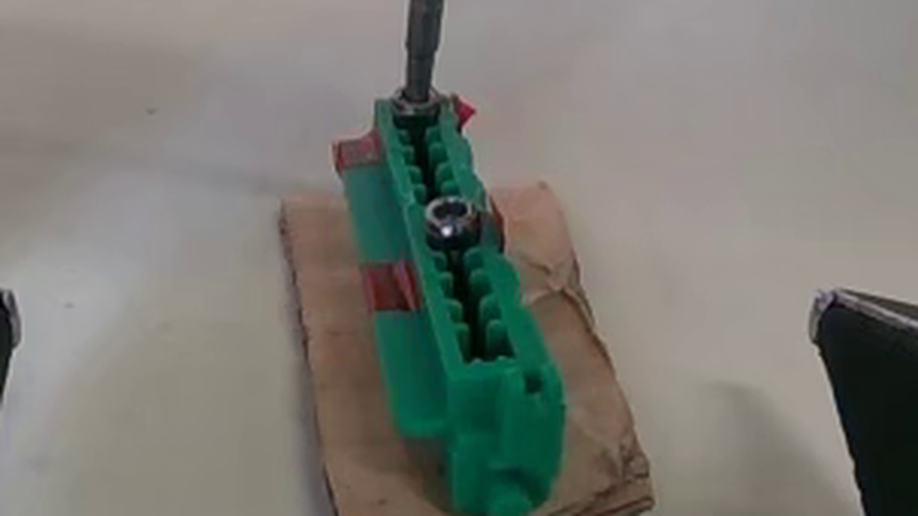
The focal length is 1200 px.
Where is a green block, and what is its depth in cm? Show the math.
Pixel: (463, 351)
Endpoints: (376, 340), (516, 285)
Apparent size = √((516 - 376)² + (340 - 285)²) = 150 px
Actual size ≈ 1.3 cm
Distance from the camera = focal length · actual size / apparent size = 1200 · 1.3 / 150 = 10.4 cm
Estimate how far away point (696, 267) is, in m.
0.13
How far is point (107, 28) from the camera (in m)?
0.16
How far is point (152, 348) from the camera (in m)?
0.12
